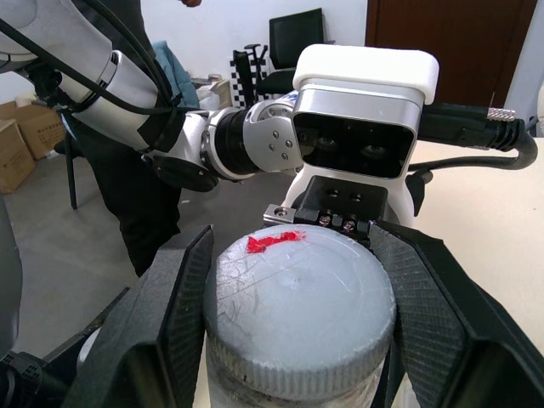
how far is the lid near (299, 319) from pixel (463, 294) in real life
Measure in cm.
3.3 centimetres
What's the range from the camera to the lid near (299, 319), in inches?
2.9 inches
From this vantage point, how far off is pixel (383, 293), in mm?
78 millimetres
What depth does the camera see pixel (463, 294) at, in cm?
6.3 centimetres
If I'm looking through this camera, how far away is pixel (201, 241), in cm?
8.8 centimetres
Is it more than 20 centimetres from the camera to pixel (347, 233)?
nope
